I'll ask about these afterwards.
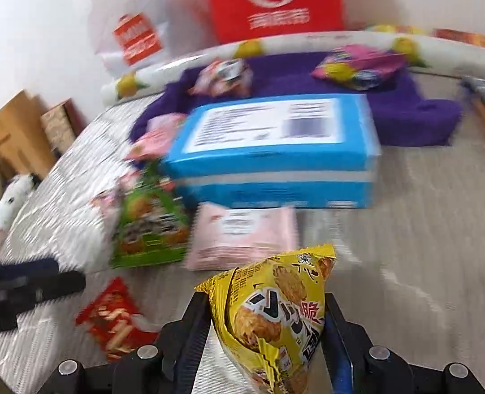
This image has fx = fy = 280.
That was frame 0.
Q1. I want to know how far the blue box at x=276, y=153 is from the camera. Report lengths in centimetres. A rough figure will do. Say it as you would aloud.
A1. eighteen centimetres

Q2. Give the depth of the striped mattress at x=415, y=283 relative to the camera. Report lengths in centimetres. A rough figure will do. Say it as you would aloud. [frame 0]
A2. fifteen centimetres

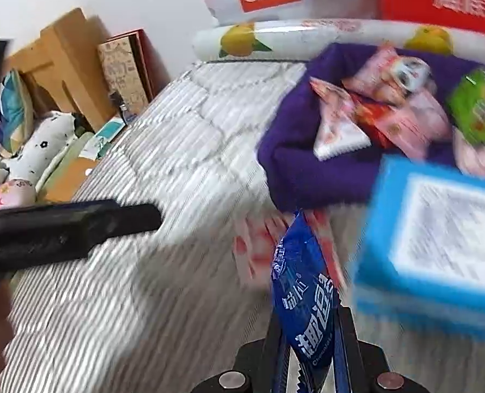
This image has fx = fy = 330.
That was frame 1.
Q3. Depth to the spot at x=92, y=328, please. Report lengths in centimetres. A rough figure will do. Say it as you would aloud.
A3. twenty-five centimetres

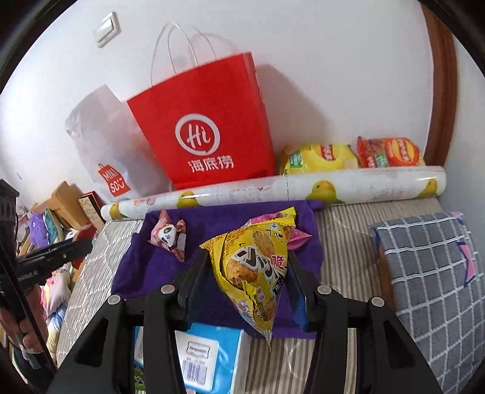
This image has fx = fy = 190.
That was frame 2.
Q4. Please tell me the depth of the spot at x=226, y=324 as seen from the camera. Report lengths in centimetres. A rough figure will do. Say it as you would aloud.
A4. twenty-two centimetres

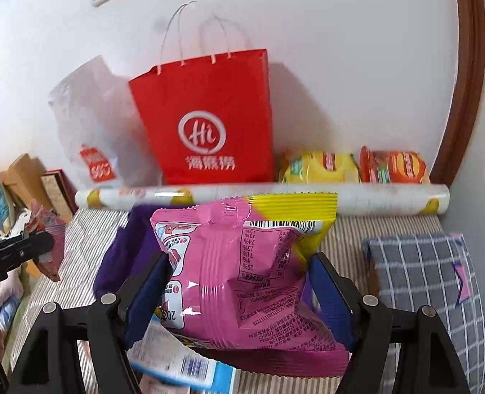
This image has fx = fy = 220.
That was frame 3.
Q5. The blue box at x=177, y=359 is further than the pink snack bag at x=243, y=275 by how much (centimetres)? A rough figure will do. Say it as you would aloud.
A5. eleven centimetres

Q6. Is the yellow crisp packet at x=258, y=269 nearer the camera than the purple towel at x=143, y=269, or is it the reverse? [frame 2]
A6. the yellow crisp packet

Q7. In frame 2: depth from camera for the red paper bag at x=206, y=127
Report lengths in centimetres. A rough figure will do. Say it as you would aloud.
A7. twenty-nine centimetres

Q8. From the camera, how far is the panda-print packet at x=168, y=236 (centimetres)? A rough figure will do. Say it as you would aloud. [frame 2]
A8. thirty centimetres

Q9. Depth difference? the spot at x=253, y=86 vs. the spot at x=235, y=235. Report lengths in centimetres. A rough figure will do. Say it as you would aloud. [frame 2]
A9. fourteen centimetres

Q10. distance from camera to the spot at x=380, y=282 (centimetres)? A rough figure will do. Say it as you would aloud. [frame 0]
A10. sixteen centimetres

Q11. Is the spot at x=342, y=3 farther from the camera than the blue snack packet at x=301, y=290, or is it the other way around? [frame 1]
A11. the spot at x=342, y=3

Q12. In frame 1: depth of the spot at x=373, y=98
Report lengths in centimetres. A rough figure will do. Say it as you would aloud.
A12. thirty-one centimetres

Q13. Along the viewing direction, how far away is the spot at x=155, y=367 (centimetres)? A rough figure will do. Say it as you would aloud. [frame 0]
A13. seven centimetres

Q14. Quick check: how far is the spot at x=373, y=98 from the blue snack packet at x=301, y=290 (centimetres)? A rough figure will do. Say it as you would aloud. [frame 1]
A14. twenty-six centimetres

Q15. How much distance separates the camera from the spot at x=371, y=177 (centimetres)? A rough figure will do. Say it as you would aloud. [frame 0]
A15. eighteen centimetres

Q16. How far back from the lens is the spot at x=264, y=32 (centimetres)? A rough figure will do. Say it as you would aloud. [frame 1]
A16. forty centimetres

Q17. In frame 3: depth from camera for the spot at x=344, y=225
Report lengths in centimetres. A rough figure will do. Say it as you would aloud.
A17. thirty-eight centimetres

